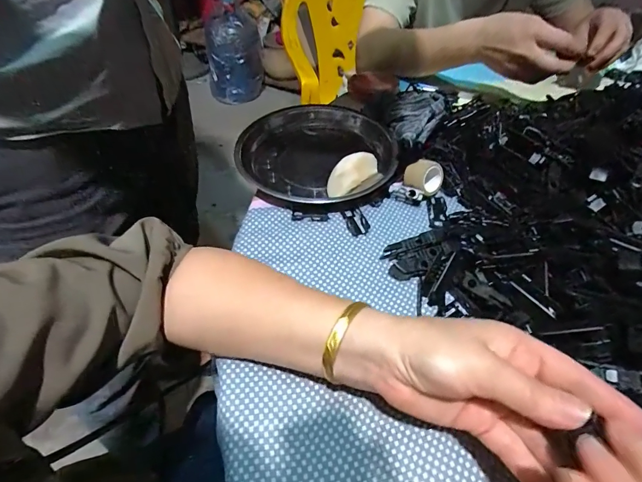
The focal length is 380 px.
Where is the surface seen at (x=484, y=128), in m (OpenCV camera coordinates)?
(0.187, -0.129, 0.434)

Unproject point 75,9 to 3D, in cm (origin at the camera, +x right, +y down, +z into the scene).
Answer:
(-21.7, -20.4, 34.0)

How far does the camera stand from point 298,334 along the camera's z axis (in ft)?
0.795

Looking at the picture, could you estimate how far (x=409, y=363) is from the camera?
199mm

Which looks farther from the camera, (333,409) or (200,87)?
(200,87)

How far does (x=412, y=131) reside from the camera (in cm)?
40.9

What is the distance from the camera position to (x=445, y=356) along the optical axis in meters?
0.194

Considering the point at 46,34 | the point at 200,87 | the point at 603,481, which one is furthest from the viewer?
the point at 200,87

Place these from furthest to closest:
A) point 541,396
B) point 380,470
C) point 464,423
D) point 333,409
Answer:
point 333,409
point 380,470
point 464,423
point 541,396

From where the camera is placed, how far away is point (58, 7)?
0.334 metres

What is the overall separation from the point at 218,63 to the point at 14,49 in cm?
215.9

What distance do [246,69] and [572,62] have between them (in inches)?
88.95

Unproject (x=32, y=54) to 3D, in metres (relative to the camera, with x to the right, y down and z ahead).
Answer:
(-0.262, -0.169, 0.350)

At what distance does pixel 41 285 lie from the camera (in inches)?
8.95

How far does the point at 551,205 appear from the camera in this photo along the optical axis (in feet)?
1.271

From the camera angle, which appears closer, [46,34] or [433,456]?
[433,456]

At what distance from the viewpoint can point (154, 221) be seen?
11.81 inches

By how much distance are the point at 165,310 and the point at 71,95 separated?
0.258m

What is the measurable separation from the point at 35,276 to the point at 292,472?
19.9 centimetres

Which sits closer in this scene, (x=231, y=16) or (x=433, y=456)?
(x=433, y=456)

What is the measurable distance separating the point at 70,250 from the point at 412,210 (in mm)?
316

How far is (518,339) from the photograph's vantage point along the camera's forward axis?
0.693ft

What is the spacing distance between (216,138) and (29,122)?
1801 millimetres
